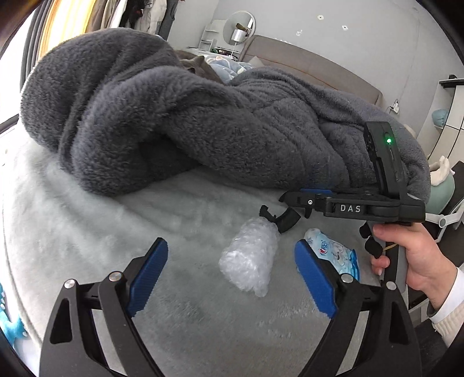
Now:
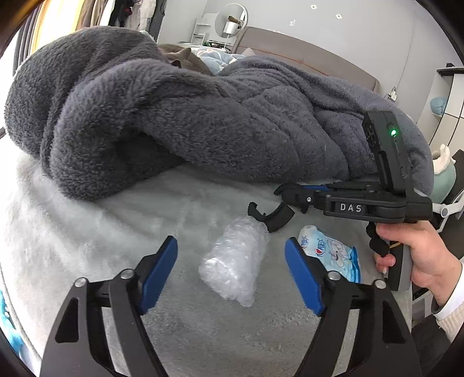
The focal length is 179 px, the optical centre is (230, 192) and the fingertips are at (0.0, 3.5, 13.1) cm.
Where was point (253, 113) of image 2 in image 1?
[264, 123]
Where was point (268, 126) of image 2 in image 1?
[279, 136]
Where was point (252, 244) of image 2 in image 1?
[267, 240]
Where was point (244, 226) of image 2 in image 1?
[258, 225]
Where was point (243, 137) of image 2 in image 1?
[257, 145]
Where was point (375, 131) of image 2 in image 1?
[372, 139]
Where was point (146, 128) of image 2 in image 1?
[171, 132]
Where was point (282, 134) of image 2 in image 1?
[290, 145]
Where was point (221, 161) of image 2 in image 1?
[237, 167]
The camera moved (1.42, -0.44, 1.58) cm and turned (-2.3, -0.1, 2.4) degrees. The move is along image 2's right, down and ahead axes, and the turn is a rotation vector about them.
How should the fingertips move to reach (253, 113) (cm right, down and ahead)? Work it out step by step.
Match in image 1: (264, 123)
Lens distortion: small
Corrected for the turn = (264, 123) rotated by (2.3, 0.1, -2.4) degrees = (262, 113)
Disparity in x = 262 - 253 = 9 px, too small to triangulate
Estimated depth ~ 21.6 cm
Right of the camera ~ 3.0 cm
Down from the camera ~ -10.3 cm
Offset = (right, down, depth) - fingertips = (3.0, -10.3, 21.6) - (0.0, 3.5, 13.1) = (3.0, -13.8, 8.5) cm
Would closing now pinch that exact spot? no
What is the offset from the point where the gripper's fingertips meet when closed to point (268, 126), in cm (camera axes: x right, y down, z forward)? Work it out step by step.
Match in image 1: (279, 136)
Lens distortion: small
Corrected for the turn = (279, 136) rotated by (2.3, 0.1, -2.4) degrees = (277, 126)
Disparity in x = 277 - 268 = 9 px, too small to triangulate
Estimated depth ~ 20.5 cm
Right of the camera ~ 4.7 cm
Down from the camera ~ -8.1 cm
Offset = (right, down, depth) - fingertips = (4.7, -8.1, 20.5) - (0.0, 3.5, 13.1) = (4.7, -11.6, 7.4) cm
Would closing now pinch that exact spot? no
